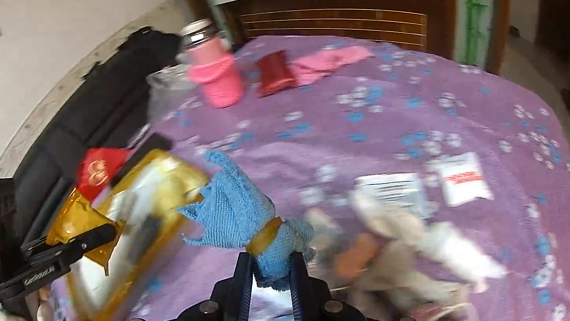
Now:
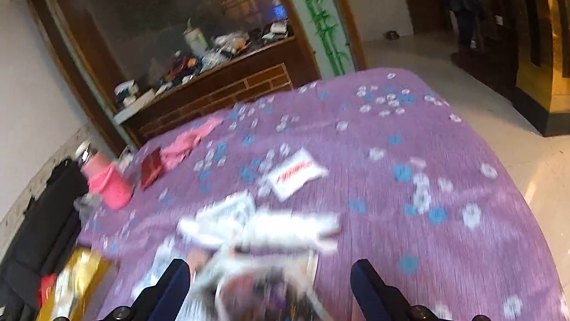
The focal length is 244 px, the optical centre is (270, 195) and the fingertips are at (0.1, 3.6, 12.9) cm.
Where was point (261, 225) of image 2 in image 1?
[450, 245]
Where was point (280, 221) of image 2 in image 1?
[468, 252]
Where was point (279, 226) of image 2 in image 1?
[465, 255]
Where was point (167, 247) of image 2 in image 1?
[309, 202]
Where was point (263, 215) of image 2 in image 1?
[453, 235]
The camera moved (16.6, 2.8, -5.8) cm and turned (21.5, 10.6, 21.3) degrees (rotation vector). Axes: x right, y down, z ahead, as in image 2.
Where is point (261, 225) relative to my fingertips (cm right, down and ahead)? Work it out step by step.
Same point in image 1: (450, 245)
Lens distortion: too large to triangulate
Depth ≈ 25.4 cm
Right of the camera = (x − centre x) × depth ÷ focal length = (261 − 270) × 25.4 ÷ 244 = -0.9 cm
Down from the camera = (y − centre y) × depth ÷ focal length = (225 − 195) × 25.4 ÷ 244 = 3.1 cm
From the fingertips = (right, down, depth) − fingertips = (-0.9, 3.1, 25.4) − (0.1, 3.6, 12.9) = (-1.0, -0.5, 12.5) cm
Between the fingers? no
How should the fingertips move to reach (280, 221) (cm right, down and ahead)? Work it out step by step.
Same point in image 1: (468, 252)
Lens distortion: too large to triangulate
Depth ≈ 24.5 cm
Right of the camera = (x − centre x) × depth ÷ focal length = (280 − 270) × 24.5 ÷ 244 = 1.0 cm
Down from the camera = (y − centre y) × depth ÷ focal length = (221 − 195) × 24.5 ÷ 244 = 2.6 cm
From the fingertips = (right, down, depth) − fingertips = (1.0, 2.6, 24.5) − (0.1, 3.6, 12.9) = (0.9, -1.0, 11.6) cm
Between the fingers? no
